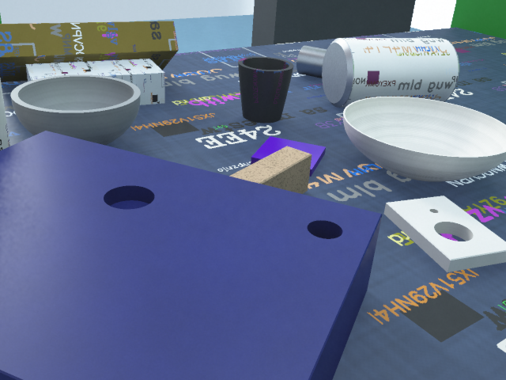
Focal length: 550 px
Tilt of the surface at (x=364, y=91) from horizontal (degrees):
74
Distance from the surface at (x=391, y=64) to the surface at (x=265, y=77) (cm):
13.1
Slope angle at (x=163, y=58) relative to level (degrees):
32
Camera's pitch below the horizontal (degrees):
27
